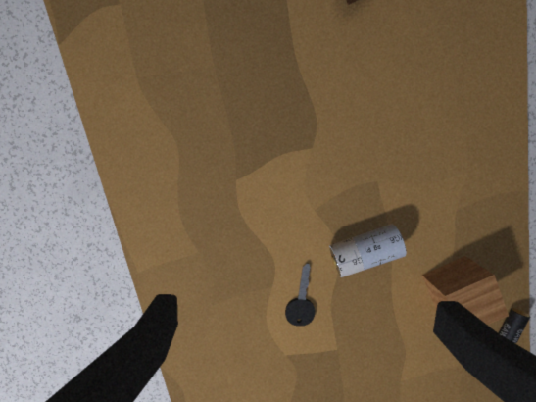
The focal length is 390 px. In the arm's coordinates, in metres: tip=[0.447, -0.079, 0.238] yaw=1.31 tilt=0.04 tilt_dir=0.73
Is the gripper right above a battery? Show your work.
Battery: at (367, 250)
Where the gripper would land: (271, 210)
Error right in the image ~ 0.068 m
Error up in the image ~ -0.023 m
Image right, in the arm's axes = (cos(yaw), sin(yaw)) = (cos(1.31), sin(1.31)) = (0.258, 0.966)
Image up, in the arm's axes = (-sin(yaw), cos(yaw)) = (-0.966, 0.258)
Move = error right * image right + error up * image up = 0.068 * (0.258, 0.966) + (-0.023) * (-0.966, 0.258) = (0.040, 0.060) m
Goal = tip + move = (0.447, -0.079) + (0.040, 0.060) = (0.487, -0.019) m
Distance to move = sqrt(0.040**2 + 0.060**2) = 0.072 m
Lined up (within 0.02 m)? 0.072 >= 0.02, so no
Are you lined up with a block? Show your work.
Block: at (467, 288)
Where the gripper would land: (271, 210)
Error right in the image ~ 0.140 m
Error up in the image ~ -0.047 m
Image right, in the arm's axes = (cos(yaw), sin(yaw)) = (cos(1.31), sin(1.31)) = (0.258, 0.966)
Image up, in the arm's axes = (-sin(yaw), cos(yaw)) = (-0.966, 0.258)
Move = error right * image right + error up * image up = 0.140 * (0.258, 0.966) + (-0.047) * (-0.966, 0.258) = (0.082, 0.123) m
Goal = tip + move = (0.447, -0.079) + (0.082, 0.123) = (0.529, 0.044) m
Distance to move = sqrt(0.082**2 + 0.123**2) = 0.148 m
Lined up (within 0.02 m)? 0.148 >= 0.02, so no
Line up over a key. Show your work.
Key: at (301, 303)
Where the gripper would land: (271, 210)
Error right in the image ~ 0.026 m
Error up in the image ~ -0.077 m
Image right, in the arm's axes = (cos(yaw), sin(yaw)) = (cos(1.31), sin(1.31)) = (0.258, 0.966)
Image up, in the arm's axes = (-sin(yaw), cos(yaw)) = (-0.966, 0.258)
Move = error right * image right + error up * image up = 0.026 * (0.258, 0.966) + (-0.077) * (-0.966, 0.258) = (0.081, 0.005) m
Goal = tip + move = (0.447, -0.079) + (0.081, 0.005) = (0.528, -0.074) m
Distance to move = sqrt(0.081**2 + 0.005**2) = 0.081 m
Lined up to begin with (within 0.02 m)? 0.081 >= 0.02, so no
